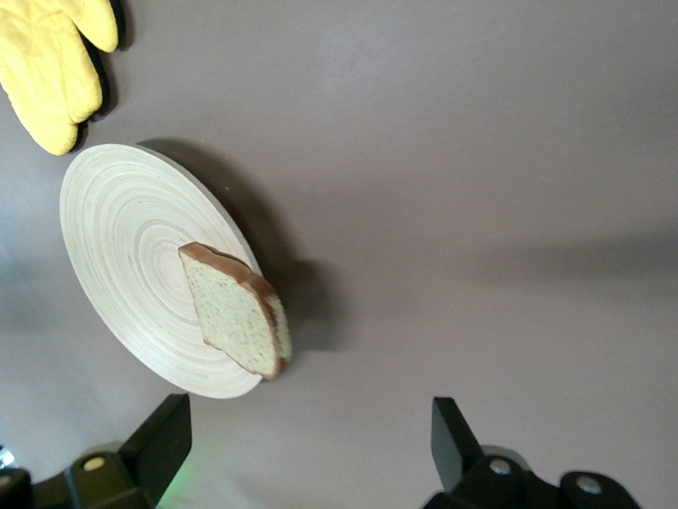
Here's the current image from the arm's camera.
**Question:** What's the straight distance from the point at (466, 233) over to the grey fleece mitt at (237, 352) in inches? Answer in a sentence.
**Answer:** There isn't a grey fleece mitt in this view.

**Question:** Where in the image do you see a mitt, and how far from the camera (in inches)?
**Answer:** (48, 63), 15.8 inches

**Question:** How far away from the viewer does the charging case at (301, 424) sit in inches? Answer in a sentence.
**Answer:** I don't see any charging case in this image.

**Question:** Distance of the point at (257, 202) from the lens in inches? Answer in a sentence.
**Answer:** Relative to the camera, the point at (257, 202) sits at a depth of 14.8 inches.

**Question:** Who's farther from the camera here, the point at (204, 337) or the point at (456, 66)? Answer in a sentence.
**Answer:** Between the point at (204, 337) and the point at (456, 66), the one lying at greater depth is the point at (204, 337).

